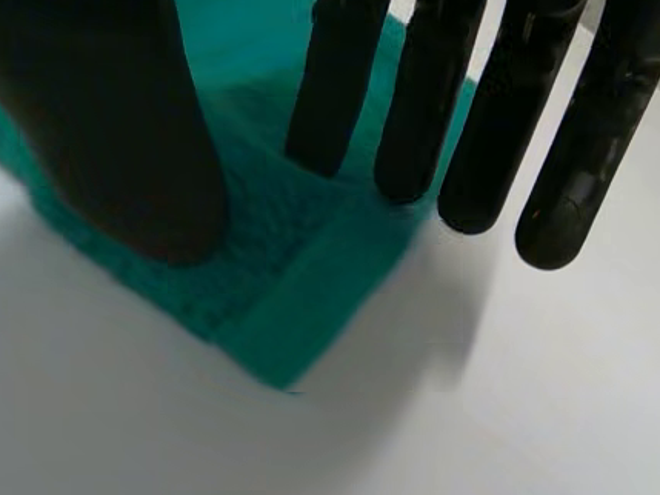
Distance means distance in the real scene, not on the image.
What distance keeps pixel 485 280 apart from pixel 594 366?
0.047m

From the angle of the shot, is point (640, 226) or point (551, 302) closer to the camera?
point (551, 302)

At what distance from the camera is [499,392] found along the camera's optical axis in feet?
0.528

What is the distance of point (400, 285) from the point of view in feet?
0.546

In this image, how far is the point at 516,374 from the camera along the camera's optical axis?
0.553ft

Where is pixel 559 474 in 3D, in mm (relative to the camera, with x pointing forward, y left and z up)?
(154, -60, -59)

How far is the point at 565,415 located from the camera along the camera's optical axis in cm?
16.9

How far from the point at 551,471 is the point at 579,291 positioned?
80mm

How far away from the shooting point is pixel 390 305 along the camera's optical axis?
160 mm

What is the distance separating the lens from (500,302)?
0.603ft

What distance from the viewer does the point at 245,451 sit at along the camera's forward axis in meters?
0.119

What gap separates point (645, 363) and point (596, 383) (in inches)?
1.44

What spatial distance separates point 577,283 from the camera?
21.5 cm

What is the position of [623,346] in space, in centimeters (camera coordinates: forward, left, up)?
(20.7, -10.3, -3.5)

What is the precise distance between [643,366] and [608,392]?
31 millimetres

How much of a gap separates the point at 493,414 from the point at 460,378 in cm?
1.2

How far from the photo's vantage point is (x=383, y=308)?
6.22 inches

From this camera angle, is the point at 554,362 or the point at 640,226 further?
the point at 640,226

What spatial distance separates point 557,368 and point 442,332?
0.144ft

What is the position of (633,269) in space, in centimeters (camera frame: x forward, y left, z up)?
(25.0, -12.8, -0.9)

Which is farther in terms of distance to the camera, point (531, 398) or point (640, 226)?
point (640, 226)
